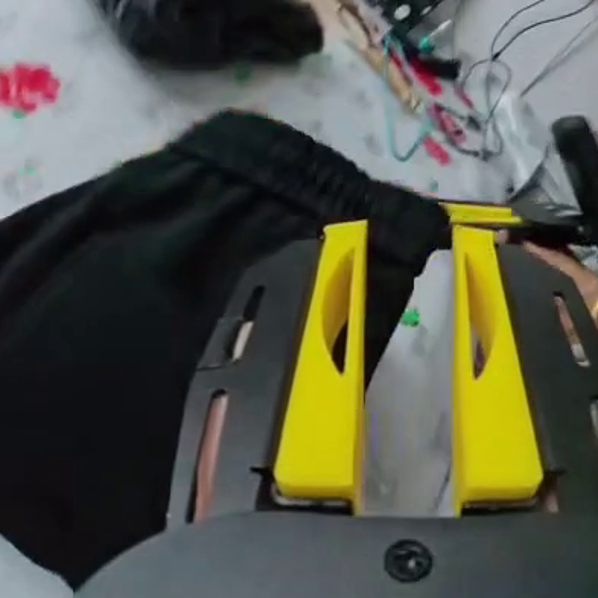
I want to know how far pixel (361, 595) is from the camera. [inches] Roughly 1.9 inches.
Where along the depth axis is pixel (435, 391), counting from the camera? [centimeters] Roughly 47.4 centimeters.
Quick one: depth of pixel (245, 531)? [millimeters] Roughly 58 millimeters.
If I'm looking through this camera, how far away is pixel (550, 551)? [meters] Roughly 0.046 meters.
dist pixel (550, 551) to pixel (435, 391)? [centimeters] Roughly 45.1 centimeters.
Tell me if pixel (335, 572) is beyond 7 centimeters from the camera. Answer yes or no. No.
